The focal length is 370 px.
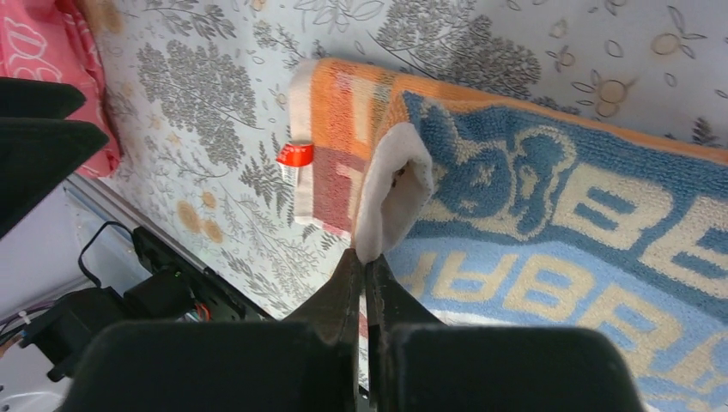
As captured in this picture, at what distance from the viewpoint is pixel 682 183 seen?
0.426 ft

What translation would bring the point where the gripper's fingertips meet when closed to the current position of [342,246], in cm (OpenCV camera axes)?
(-1.9, 1.2, 15.1)

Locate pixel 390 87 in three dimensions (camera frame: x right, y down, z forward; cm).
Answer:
(1.3, -6.8, 20.6)

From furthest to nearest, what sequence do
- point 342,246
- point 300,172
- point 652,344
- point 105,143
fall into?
point 342,246
point 300,172
point 105,143
point 652,344

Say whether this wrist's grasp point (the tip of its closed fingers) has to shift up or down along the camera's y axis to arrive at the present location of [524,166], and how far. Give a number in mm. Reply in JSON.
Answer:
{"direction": "up", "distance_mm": 34}

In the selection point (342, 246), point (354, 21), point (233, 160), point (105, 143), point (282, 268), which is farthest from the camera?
point (282, 268)

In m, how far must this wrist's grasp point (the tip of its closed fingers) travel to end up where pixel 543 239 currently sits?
0.076

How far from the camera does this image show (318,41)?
0.771ft

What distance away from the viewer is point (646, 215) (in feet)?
0.451

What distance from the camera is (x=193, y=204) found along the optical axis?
39.6 cm

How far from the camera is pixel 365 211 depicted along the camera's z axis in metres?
0.120

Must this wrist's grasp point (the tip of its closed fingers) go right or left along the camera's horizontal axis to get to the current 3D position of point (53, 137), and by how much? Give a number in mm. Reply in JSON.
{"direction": "left", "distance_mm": 143}

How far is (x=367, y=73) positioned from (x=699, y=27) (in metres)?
0.145

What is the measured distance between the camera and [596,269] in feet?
0.509

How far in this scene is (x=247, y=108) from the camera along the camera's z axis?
0.293 meters

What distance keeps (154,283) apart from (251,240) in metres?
0.162

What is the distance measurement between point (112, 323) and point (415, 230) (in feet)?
1.220

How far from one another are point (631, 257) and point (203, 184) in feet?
1.152

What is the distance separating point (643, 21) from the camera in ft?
0.495

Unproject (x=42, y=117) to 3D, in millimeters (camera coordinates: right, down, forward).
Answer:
(-199, -57, 226)

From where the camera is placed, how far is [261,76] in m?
0.272

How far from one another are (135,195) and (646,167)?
0.511m

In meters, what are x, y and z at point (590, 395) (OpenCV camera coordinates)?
(0.018, 0.015, 0.030)

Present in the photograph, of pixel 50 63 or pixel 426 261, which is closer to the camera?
pixel 426 261

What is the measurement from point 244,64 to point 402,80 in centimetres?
14.0

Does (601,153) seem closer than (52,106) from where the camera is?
Yes

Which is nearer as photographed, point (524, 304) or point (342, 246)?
point (524, 304)
